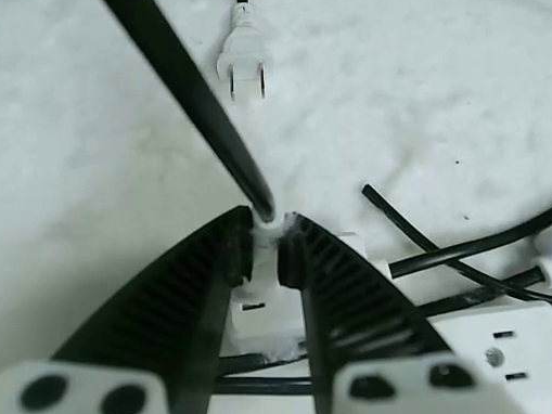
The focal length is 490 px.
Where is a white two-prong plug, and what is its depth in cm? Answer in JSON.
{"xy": [243, 63], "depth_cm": 20.0}
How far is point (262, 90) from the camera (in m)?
0.200
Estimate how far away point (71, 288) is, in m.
0.163
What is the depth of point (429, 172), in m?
0.195
